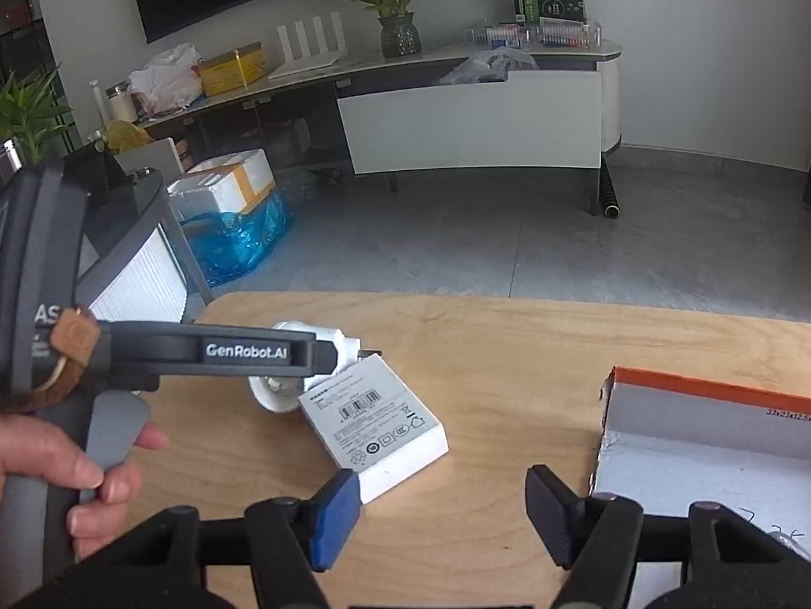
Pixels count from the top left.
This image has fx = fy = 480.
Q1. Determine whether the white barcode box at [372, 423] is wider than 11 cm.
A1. no

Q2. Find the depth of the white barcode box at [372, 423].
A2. 0.263 m

